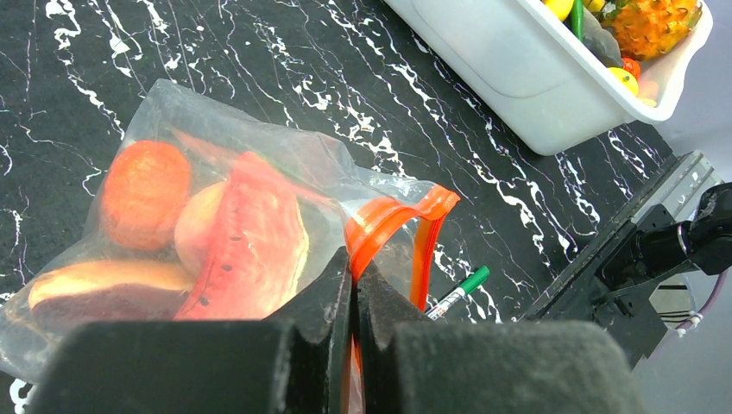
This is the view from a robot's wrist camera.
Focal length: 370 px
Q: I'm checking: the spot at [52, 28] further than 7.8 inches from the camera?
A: yes
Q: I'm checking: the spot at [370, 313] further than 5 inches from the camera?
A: no
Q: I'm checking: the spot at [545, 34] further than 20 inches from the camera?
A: no
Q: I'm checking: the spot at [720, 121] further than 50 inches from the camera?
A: no
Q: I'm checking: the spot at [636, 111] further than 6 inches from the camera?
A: yes
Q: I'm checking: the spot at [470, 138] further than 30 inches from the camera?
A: no
